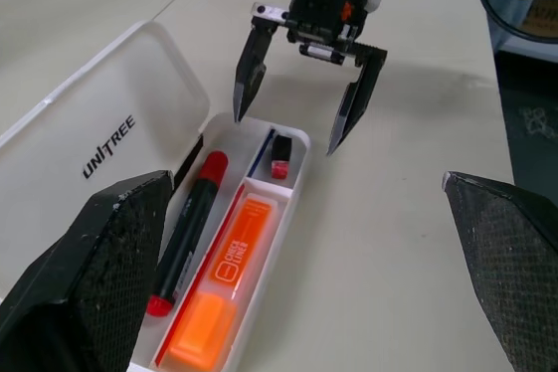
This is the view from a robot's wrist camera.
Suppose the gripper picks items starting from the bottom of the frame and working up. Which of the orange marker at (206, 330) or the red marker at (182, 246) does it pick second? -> The red marker
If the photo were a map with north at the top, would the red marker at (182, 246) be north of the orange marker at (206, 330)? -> Yes
